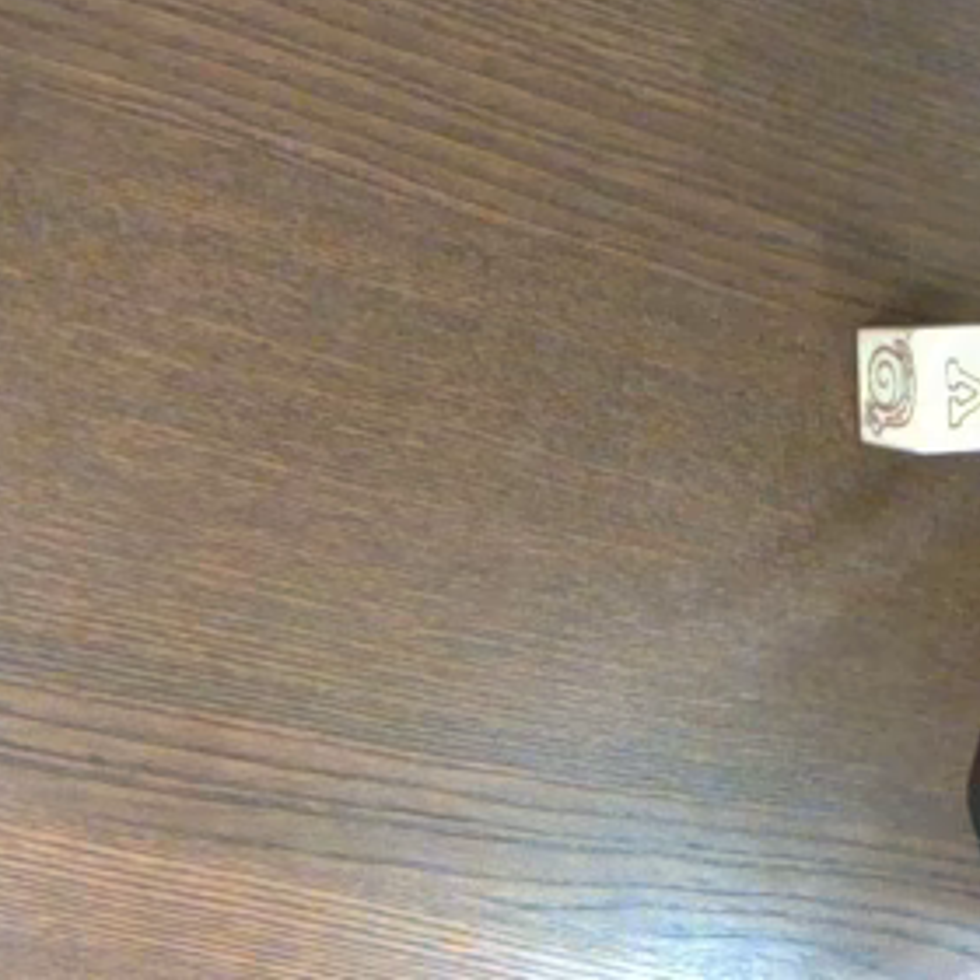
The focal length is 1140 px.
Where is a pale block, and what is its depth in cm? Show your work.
Location: (950, 400)
Endpoints: (943, 326), (948, 452)
Apparent size = √((948 - 943)² + (452 - 326)²) = 126 px
Actual size ≈ 3.0 cm
Depth = focal length · actual size / apparent size = 1140 · 3.0 / 126 = 27.1 cm
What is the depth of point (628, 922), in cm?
29.8
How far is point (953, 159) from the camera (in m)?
0.30
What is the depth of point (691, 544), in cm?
29.8
